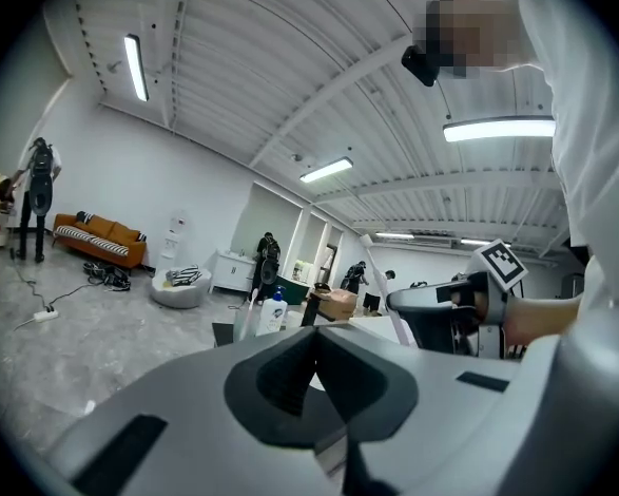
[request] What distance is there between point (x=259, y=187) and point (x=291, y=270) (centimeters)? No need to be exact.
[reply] 223 centimeters
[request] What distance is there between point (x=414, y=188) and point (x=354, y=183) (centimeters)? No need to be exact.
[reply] 119 centimeters
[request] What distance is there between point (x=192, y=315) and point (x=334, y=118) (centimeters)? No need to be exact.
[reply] 306 centimeters
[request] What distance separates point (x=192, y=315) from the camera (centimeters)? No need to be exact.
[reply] 167 centimeters
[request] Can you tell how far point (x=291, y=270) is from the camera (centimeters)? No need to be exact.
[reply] 418 centimeters
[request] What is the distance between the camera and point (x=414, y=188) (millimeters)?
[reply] 2218 millimeters
